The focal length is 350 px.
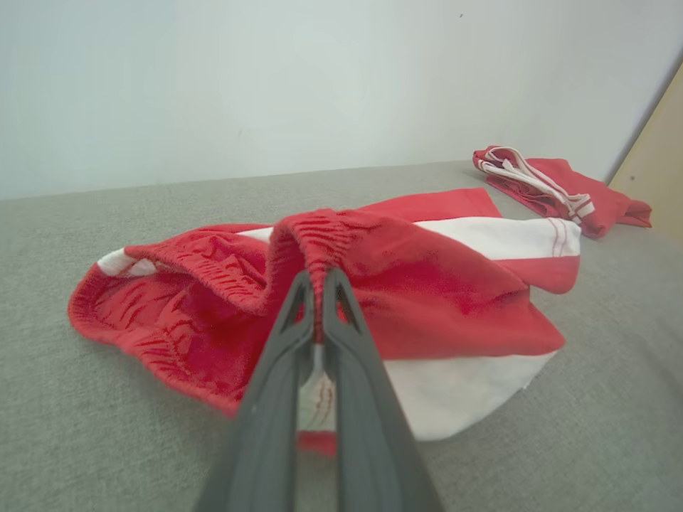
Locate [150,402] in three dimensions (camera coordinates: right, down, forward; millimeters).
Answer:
(-90, 69, 152)

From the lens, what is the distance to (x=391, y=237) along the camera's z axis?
15.0 centimetres

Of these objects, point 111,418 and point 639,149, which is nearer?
point 111,418

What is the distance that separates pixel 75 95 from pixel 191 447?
470mm

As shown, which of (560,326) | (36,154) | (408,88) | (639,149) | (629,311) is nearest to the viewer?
(560,326)

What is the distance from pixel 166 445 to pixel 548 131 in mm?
1080

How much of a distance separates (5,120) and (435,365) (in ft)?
1.788

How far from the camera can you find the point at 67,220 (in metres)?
0.254

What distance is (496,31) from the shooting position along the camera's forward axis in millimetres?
679

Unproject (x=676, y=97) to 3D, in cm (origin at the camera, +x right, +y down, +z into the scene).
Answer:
(104.5, -49.4, 111.3)

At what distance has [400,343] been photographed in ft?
0.475

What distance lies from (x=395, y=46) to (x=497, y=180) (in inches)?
11.52

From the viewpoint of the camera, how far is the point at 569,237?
22.9cm

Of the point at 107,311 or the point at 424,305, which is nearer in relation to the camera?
the point at 424,305

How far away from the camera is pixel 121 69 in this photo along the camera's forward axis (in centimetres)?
41.5

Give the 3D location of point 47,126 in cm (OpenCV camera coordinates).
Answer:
(-37.1, -16.6, 40.2)

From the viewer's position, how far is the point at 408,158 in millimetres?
736

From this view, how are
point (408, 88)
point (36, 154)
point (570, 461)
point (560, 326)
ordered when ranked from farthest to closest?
point (408, 88) → point (36, 154) → point (560, 326) → point (570, 461)

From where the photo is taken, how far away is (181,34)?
432 mm

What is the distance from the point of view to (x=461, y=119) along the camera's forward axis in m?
0.754

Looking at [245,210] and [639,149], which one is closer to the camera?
[245,210]

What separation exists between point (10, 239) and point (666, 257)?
0.650 meters

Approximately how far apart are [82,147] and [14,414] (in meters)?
0.423
